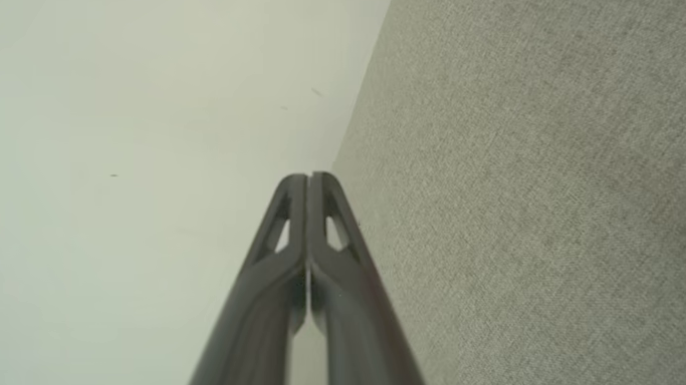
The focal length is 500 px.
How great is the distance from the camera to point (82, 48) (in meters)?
0.51

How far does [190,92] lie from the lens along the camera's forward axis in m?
0.56

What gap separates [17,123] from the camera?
52.6 cm

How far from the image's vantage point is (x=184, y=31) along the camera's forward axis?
54.2 cm

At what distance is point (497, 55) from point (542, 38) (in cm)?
3.9

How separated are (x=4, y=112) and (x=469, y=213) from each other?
20.32 inches

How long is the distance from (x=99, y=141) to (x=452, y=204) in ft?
1.45

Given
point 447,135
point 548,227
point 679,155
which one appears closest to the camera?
point 679,155

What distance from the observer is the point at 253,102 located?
58.6cm

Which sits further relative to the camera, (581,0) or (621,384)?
(581,0)

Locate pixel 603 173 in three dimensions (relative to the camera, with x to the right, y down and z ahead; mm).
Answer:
(99, -7, 190)

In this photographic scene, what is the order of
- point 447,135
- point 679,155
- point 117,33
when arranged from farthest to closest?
point 117,33
point 447,135
point 679,155

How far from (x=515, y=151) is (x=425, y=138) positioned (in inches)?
4.36

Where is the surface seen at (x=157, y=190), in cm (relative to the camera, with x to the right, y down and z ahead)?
(-23.0, -0.3, 59.8)

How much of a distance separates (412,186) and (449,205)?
0.06 metres

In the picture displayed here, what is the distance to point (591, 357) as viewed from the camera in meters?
0.18

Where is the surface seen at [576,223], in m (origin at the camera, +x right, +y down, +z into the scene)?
(0.092, 0.012, 0.198)

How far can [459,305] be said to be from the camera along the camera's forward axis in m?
0.26

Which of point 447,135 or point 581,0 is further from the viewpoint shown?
point 447,135

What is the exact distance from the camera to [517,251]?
0.741ft

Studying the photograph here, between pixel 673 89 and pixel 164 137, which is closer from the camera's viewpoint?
pixel 673 89

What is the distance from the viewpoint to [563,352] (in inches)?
7.62

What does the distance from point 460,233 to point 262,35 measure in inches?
15.46
